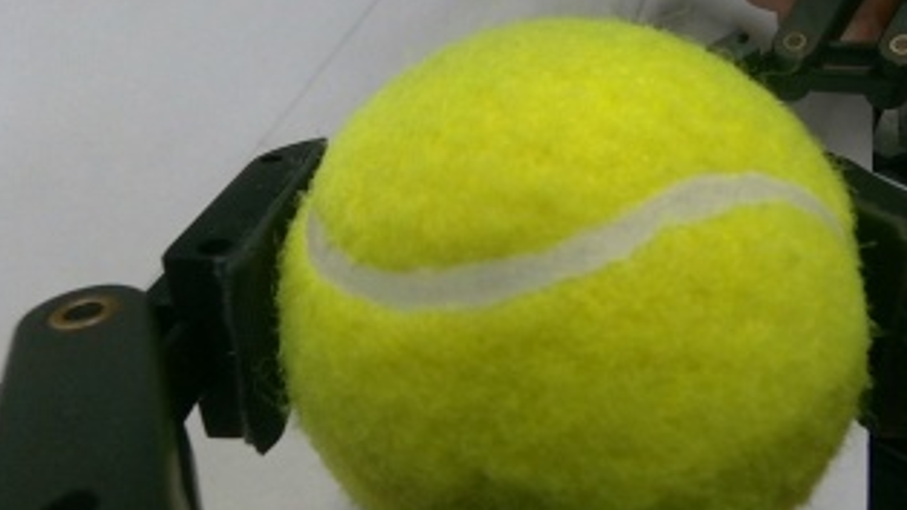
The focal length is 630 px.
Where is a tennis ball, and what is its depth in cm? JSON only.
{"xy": [574, 324], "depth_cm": 5.6}
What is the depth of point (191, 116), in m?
0.190
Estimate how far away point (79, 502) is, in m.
0.051
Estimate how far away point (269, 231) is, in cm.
8.2
